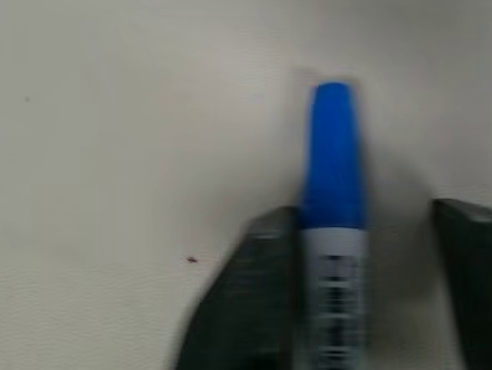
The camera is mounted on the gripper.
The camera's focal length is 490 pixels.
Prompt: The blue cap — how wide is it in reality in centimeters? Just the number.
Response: 1.0

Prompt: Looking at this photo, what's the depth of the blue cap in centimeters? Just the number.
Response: 9.9

